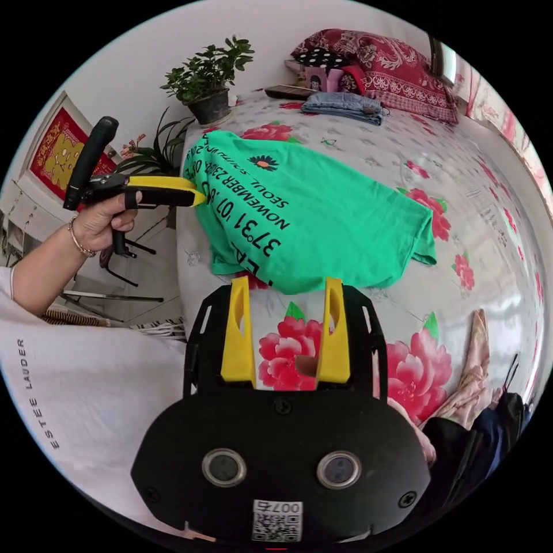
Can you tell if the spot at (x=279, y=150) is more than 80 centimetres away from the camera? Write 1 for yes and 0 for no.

0

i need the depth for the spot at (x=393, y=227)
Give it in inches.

Approximately 11.4 inches

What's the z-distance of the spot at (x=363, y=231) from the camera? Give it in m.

Approximately 0.283 metres

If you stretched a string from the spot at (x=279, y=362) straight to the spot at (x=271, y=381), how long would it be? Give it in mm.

Approximately 38 millimetres

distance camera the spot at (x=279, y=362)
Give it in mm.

Approximately 260 millimetres

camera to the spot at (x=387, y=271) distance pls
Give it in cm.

Approximately 26.4 centimetres

